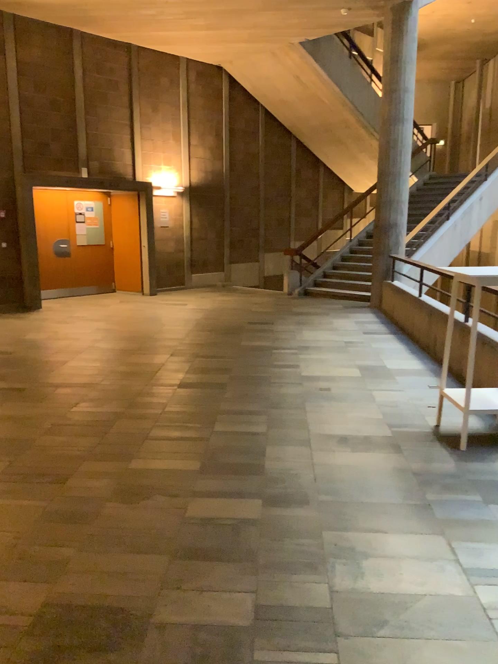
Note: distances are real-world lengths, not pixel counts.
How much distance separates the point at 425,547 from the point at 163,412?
2355 millimetres

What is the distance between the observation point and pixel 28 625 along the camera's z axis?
209 cm

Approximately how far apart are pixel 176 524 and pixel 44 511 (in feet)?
2.38

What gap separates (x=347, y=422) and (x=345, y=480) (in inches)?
36.9

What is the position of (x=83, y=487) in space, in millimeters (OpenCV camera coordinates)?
(-943, 931, 3158)

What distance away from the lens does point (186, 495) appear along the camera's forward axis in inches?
121

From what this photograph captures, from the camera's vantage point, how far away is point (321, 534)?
106 inches

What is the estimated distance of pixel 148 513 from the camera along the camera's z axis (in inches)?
113

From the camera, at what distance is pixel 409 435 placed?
3914mm

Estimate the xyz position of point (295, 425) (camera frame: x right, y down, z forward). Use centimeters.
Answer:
(36, 75, 411)

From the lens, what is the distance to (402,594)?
2.27 metres

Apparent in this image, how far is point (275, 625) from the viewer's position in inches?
82.5

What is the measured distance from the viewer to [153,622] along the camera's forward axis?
6.93 ft

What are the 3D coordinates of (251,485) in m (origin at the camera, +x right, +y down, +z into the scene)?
(0.02, 0.93, 3.19)

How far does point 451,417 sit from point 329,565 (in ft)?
6.88

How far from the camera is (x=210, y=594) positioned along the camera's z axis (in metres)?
2.26

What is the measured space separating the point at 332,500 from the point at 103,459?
1480 mm
